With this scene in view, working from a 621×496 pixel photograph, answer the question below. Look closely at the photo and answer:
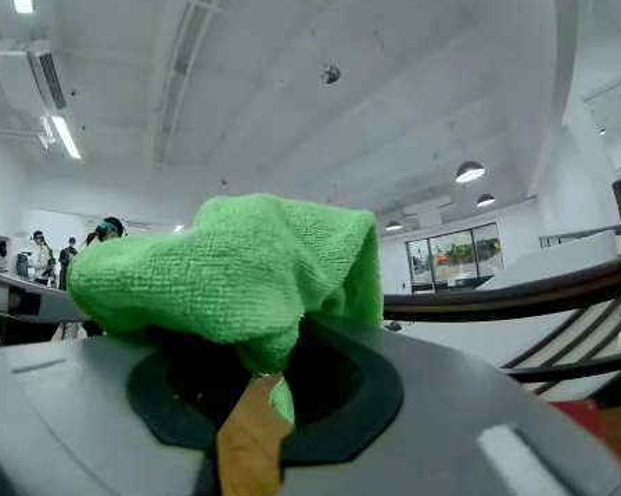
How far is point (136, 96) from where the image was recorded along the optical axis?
5.783ft

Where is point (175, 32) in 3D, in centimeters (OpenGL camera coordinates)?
(-129.5, 211.6, -109.2)

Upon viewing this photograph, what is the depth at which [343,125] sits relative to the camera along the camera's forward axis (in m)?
3.29

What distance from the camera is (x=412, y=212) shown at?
19.773ft

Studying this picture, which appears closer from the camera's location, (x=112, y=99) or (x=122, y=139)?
(x=112, y=99)

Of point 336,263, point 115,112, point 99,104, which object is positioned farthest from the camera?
point 115,112

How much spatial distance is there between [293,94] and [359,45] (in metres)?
1.17

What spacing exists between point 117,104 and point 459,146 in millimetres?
6529

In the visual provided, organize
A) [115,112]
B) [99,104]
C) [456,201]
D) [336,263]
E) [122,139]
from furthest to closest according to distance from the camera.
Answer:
[456,201]
[122,139]
[115,112]
[99,104]
[336,263]

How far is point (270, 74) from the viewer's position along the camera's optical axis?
208.1 centimetres

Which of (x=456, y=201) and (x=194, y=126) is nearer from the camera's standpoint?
(x=194, y=126)

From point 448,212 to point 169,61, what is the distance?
7310 mm

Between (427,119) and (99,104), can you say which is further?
(427,119)

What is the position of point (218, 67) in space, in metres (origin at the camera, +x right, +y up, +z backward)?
(-1.093, 2.223, -1.796)

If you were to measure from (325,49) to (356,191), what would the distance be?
4.18m

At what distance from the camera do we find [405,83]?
7.959ft

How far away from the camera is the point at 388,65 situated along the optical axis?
2.12 m

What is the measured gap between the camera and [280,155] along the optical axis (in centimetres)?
405.2

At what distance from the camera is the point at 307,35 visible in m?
1.61

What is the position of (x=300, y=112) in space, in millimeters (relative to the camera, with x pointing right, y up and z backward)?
(-111, 2160, -2903)

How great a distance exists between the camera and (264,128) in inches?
124.21

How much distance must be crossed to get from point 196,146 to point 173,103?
1.29 metres

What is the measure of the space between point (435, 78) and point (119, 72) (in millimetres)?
4478
